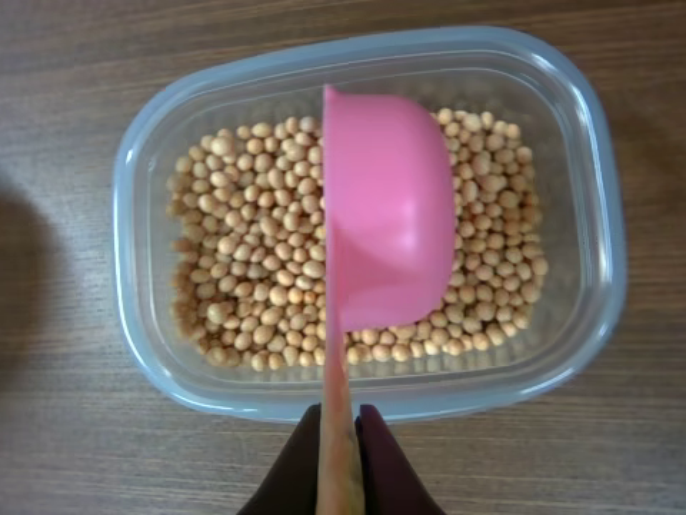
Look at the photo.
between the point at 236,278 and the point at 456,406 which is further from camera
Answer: The point at 236,278.
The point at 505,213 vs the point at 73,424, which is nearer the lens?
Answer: The point at 505,213.
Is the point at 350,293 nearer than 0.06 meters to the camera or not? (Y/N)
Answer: N.
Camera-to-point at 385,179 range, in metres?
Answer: Around 0.132 meters.
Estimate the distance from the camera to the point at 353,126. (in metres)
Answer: Around 0.138 meters.
